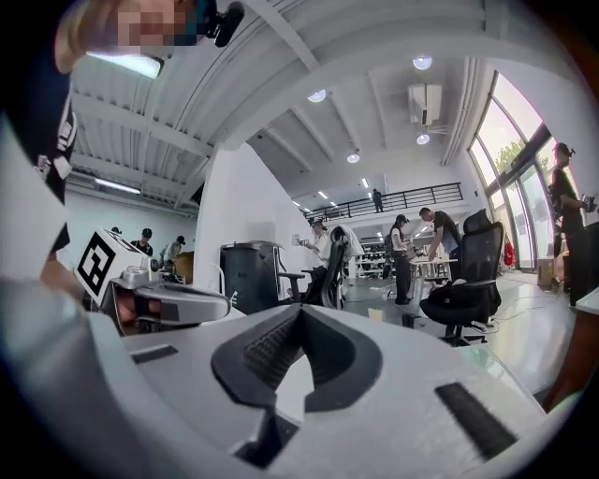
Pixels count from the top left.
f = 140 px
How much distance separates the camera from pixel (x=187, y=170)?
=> It's 224 cm away.
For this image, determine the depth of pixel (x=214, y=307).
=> 13 cm or so.
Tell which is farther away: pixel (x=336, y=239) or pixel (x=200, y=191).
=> Pixel (x=200, y=191), it's more distant.
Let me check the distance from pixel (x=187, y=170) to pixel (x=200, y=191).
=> Straight line: 65 cm.
